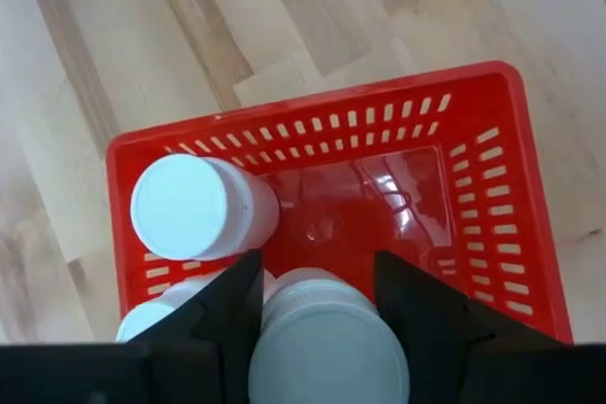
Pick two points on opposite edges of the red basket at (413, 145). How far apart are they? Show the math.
Physical span ≈ 14.6 cm
Edge pixels: (117, 275), (543, 199)
Span in pixels = √((543 − 117)² + (275 − 199)²) = 433 px
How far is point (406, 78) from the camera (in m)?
0.13
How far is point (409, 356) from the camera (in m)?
0.08
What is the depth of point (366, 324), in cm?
7.4
